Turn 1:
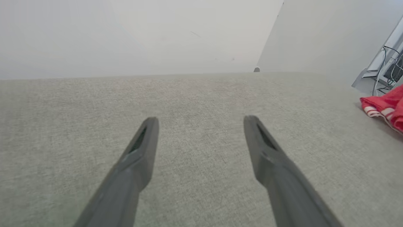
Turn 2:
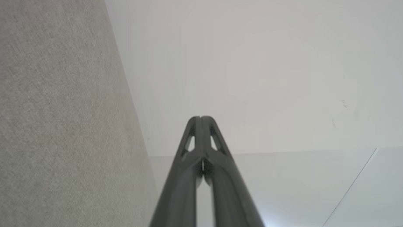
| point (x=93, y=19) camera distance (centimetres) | 28.1 |
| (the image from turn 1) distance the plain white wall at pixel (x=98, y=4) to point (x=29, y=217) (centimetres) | 32.7 |
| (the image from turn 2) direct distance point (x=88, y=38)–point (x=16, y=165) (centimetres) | 16.8 |
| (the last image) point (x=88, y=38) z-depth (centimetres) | 26.4 |
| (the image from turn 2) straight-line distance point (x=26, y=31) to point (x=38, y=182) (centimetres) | 12.6 |
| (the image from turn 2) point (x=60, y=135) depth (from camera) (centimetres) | 21.0 |
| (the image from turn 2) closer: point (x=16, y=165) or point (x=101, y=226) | point (x=16, y=165) |
